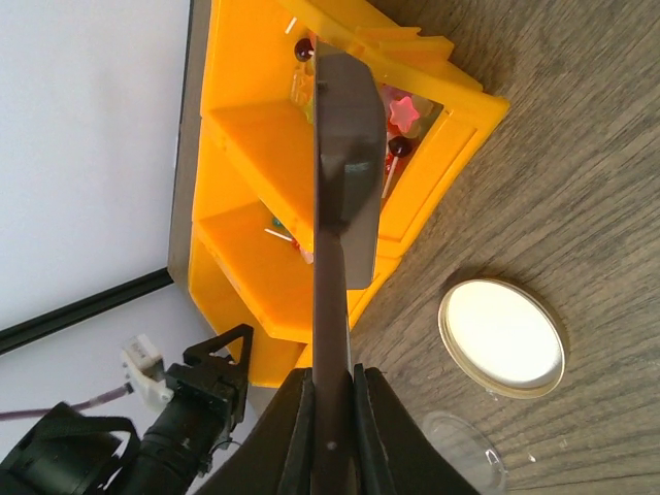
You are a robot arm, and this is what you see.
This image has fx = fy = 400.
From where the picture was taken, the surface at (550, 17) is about 18.8cm away.
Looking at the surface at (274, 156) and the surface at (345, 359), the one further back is the surface at (274, 156).
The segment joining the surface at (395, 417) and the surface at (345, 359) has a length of 2.8cm.
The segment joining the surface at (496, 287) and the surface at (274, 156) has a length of 17.4cm.
